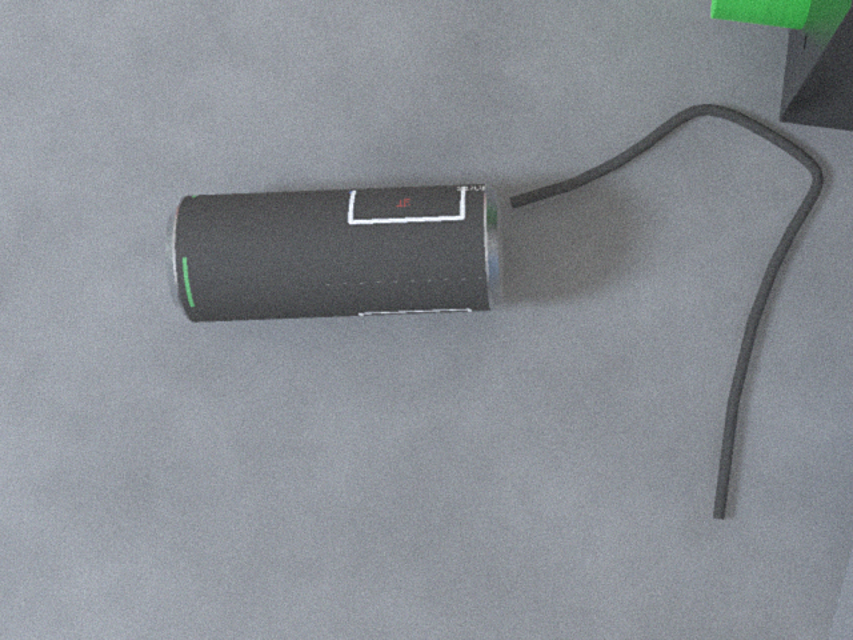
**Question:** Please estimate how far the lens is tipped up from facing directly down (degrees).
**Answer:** 8 degrees

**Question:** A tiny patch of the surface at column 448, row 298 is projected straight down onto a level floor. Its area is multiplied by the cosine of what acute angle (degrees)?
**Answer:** 58 degrees

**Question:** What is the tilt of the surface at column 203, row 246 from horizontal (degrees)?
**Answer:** 3 degrees

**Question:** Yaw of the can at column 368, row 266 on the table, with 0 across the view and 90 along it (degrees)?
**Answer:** 2 degrees

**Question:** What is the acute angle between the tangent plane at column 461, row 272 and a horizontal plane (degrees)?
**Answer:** 30 degrees

